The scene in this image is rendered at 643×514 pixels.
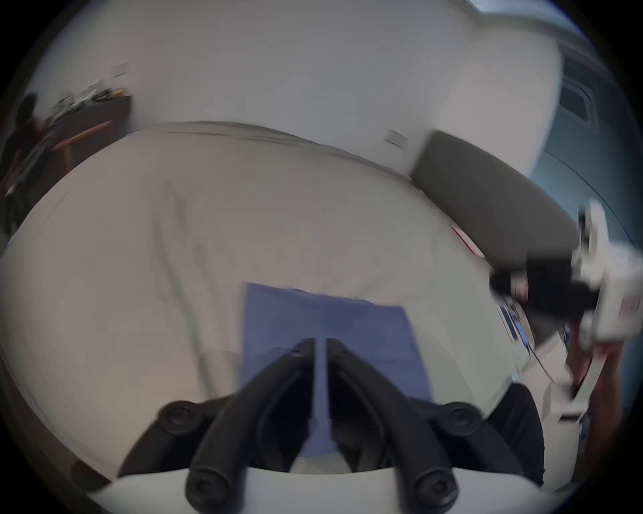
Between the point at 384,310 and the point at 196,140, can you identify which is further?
the point at 196,140

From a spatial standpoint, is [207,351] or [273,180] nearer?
[207,351]

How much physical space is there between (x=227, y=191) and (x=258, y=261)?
23.0cm

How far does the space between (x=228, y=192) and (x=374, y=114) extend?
1.222 metres

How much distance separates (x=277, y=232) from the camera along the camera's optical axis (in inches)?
13.79

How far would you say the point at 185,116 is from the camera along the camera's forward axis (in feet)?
2.638

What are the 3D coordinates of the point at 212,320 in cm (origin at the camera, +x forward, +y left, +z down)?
(19.6, 13.0, 7.5)

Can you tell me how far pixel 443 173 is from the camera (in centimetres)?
106.6

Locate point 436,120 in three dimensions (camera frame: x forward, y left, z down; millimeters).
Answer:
(1079, -920, -1100)

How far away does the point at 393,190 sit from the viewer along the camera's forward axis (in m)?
0.881

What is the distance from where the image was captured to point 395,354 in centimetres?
21.9

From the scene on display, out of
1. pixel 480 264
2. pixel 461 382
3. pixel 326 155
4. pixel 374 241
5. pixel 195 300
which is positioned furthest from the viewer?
pixel 326 155

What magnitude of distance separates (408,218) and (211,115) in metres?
1.306

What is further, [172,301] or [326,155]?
[326,155]

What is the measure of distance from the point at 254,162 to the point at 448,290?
2.315 ft

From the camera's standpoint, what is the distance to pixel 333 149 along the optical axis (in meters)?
1.140

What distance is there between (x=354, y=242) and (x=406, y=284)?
0.482 ft

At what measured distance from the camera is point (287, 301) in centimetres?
23.9

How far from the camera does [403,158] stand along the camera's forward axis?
131.3 cm

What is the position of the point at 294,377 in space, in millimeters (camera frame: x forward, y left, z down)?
(71, 12, 52)

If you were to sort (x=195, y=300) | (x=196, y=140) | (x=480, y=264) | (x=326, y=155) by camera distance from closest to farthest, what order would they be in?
(x=195, y=300) < (x=196, y=140) < (x=480, y=264) < (x=326, y=155)

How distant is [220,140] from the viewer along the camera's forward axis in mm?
671

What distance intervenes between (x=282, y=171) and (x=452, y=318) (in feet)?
2.114
